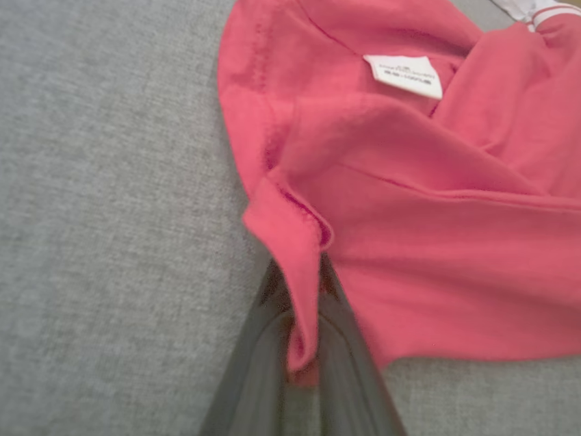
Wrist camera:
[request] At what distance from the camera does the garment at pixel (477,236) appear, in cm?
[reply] around 11.1 centimeters
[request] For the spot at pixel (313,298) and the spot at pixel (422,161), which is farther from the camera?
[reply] the spot at pixel (422,161)
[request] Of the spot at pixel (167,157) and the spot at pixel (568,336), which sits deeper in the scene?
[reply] the spot at pixel (568,336)
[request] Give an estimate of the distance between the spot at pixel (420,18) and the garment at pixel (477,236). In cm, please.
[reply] around 9.4 centimeters
